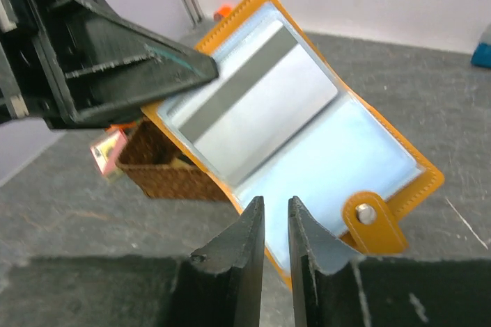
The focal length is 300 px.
**How far must you still advance to be level with the card holder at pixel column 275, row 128, in m?**
0.052

**Approach-axis distance from fingertips to the woven tray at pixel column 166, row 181, please. Give it in m.**
0.162

**The woven tray sits on which side of the fingers, left or right?**
left

